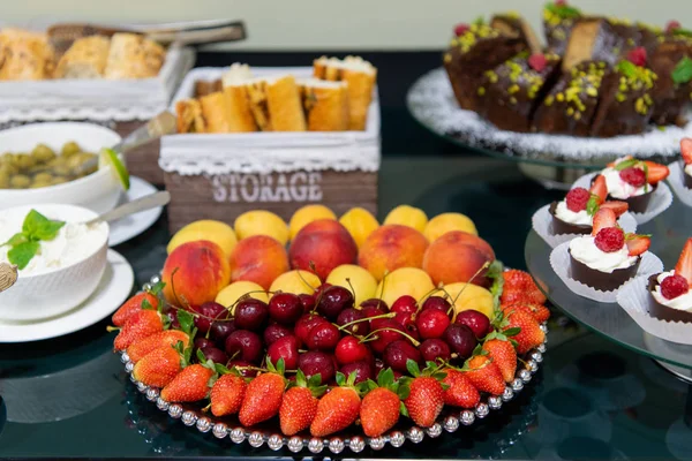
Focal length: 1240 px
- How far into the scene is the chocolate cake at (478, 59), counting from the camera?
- Approx. 132.4 cm
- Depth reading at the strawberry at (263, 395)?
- Approx. 92.3 cm
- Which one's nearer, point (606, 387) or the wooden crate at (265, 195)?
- Point (606, 387)
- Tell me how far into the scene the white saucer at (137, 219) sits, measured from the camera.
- Approx. 122.9 cm
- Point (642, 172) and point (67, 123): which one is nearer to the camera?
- Point (642, 172)
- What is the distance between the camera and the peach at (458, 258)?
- Approx. 106.9 cm
